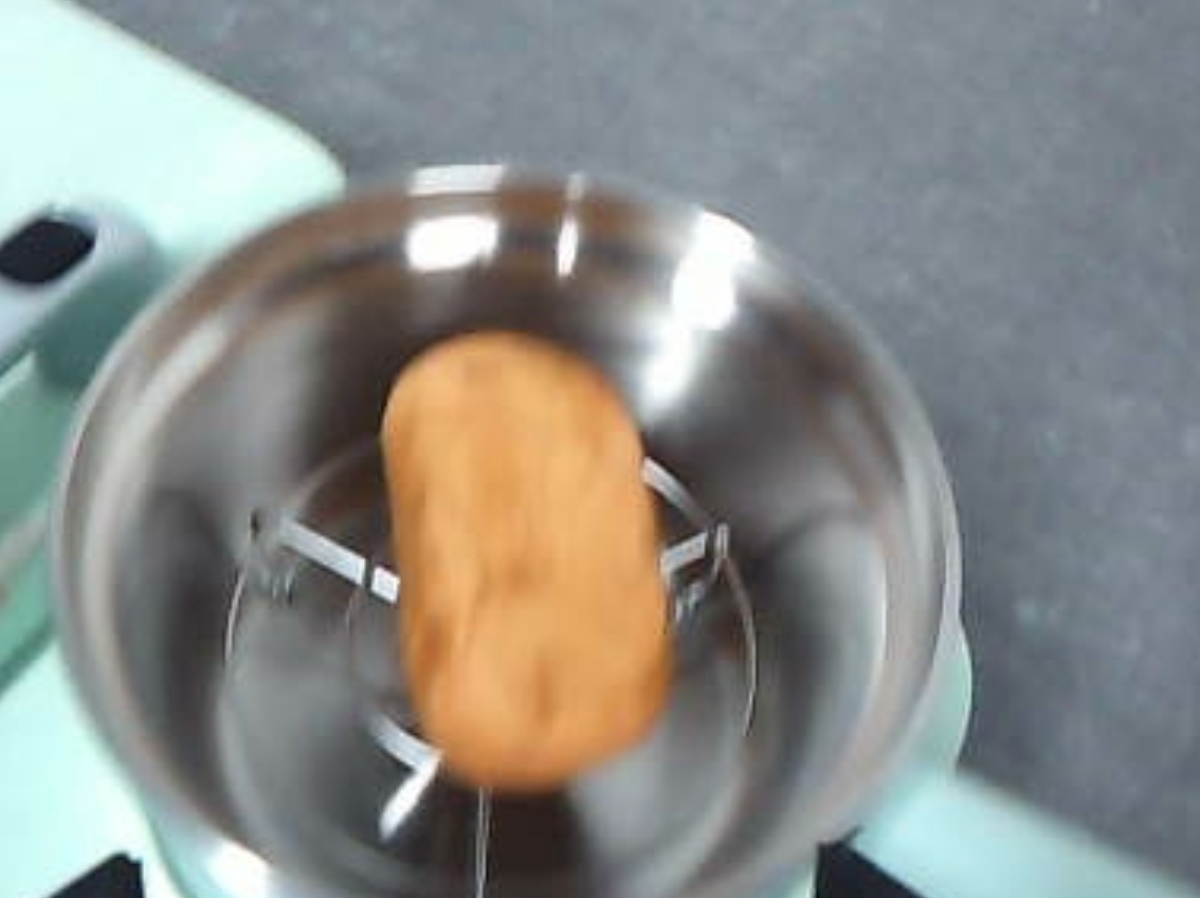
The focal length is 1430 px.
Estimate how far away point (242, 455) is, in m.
0.286
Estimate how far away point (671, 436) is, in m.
0.294
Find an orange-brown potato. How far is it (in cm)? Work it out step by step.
Position in the image: (528, 598)
Endpoints: (399, 573), (662, 549)
Apparent span = sqrt((662 - 399)^2 + (573 - 549)^2) = 264 px
True span ≈ 4.7 cm
Distance from the camera = focal length * true span / apparent span = 1430 * 4.7 / 264 = 25.5 cm
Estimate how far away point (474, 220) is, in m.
0.279
